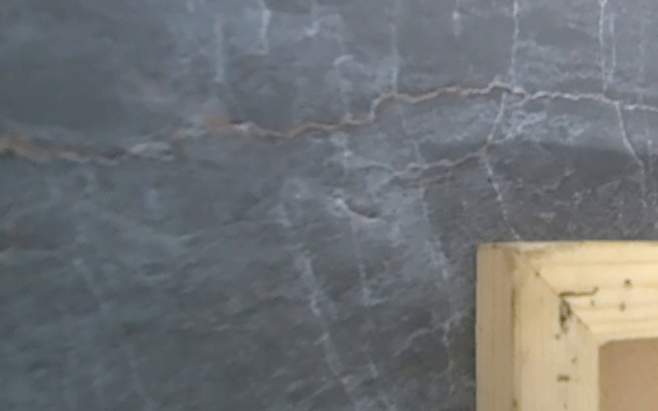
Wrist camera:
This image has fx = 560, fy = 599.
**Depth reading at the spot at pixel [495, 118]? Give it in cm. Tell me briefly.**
Depth: 10.0 centimeters.

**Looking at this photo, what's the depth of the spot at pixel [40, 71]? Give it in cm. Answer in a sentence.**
That's 9.8 centimeters.

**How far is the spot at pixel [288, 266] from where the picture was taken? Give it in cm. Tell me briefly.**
Depth: 9.6 centimeters.

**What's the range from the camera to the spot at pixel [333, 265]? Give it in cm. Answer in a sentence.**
It's roughly 9.7 centimeters from the lens.

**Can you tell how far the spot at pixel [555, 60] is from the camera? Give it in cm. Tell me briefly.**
Around 10.2 centimeters.

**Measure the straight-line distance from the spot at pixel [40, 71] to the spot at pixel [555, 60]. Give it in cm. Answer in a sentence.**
I get 7.9 centimeters.

